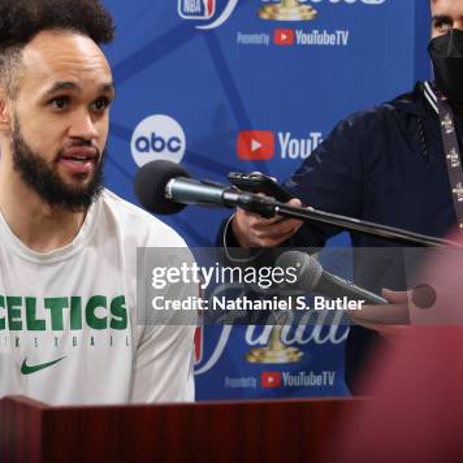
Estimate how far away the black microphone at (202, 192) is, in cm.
452.9
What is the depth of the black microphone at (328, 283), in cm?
458.0
